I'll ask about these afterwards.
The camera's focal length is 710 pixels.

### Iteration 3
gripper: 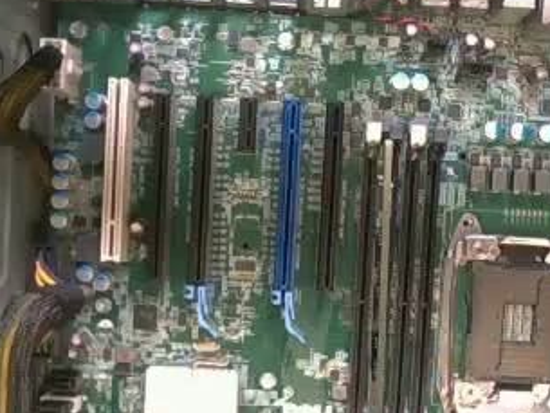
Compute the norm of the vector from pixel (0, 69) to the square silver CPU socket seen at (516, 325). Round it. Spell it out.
Twenty-six centimetres.
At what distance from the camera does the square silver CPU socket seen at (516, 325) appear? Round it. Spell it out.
Thirty-four centimetres.
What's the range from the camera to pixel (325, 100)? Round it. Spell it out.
Thirty-four centimetres.

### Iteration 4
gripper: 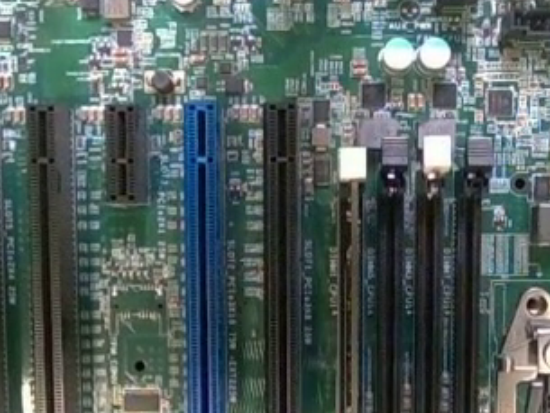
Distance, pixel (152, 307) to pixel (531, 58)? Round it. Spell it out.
Twelve centimetres.
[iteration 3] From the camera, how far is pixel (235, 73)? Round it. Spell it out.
Thirty-five centimetres.
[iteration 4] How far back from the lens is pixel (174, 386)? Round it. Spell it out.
Nineteen centimetres.
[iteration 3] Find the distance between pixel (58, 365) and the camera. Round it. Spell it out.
Thirty-four centimetres.
